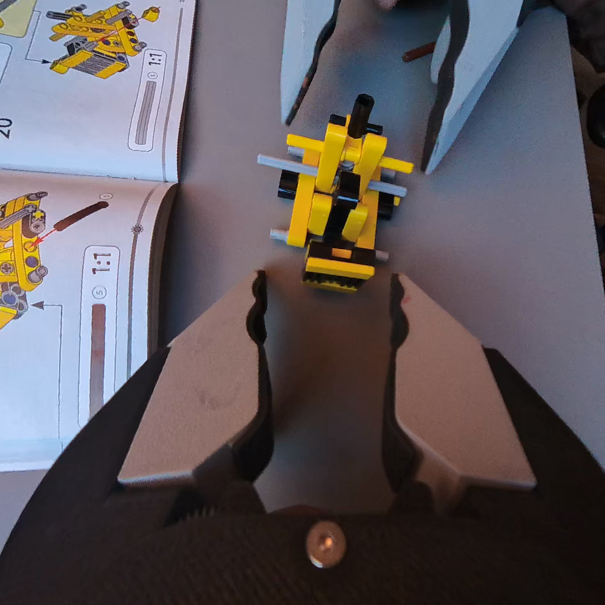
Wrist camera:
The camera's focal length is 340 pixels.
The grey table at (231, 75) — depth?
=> about 187 millimeters
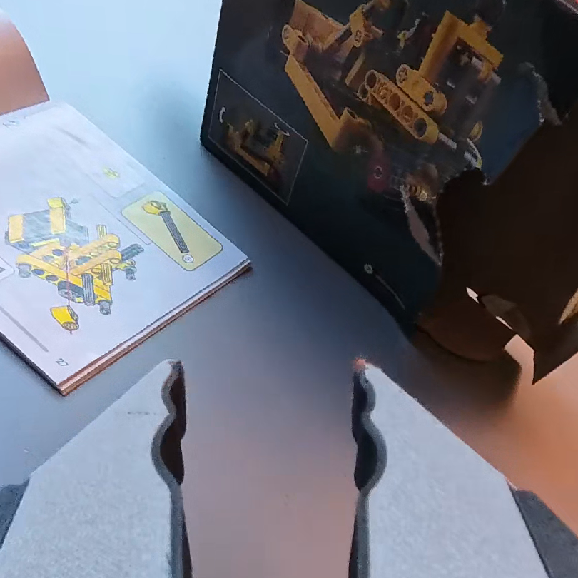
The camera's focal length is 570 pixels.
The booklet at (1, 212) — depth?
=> about 223 millimeters
